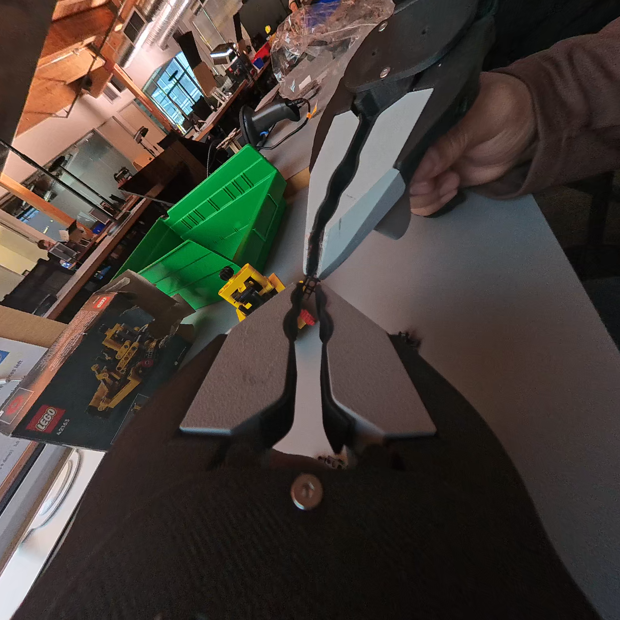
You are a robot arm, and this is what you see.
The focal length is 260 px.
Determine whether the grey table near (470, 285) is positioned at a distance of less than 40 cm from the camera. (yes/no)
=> yes
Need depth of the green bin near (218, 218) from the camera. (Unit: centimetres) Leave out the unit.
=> 50.3
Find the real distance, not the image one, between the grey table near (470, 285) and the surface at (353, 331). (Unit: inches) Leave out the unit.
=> 4.9
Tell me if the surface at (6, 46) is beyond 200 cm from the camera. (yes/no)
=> yes
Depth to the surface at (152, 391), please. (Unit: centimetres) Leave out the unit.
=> 31.6
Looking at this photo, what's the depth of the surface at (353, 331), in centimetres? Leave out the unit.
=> 9.7
